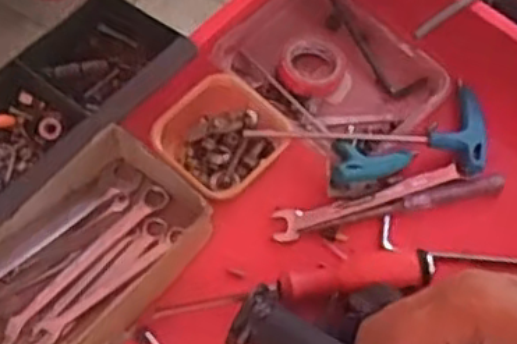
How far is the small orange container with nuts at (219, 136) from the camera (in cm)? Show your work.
Opposite edges: (180, 98), (261, 173)
Physical size parallel to the image plane ~ 8.8 cm
Apparent size = sqrt((261 - 180)**2 + (173 - 98)**2) = 110 px
Focal length ~ 870 px
Depth = focal length * physical size / apparent size = 870 * 8.8 / 110 = 69.6 cm
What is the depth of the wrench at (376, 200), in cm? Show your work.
Opposite edges: (285, 226), (461, 178)
Physical size parallel to the image plane ~ 14.4 cm
Apparent size = sqrt((461 - 285)**2 + (226 - 178)**2) = 182 px
Depth = focal length * physical size / apparent size = 870 * 14.4 / 182 = 68.8 cm
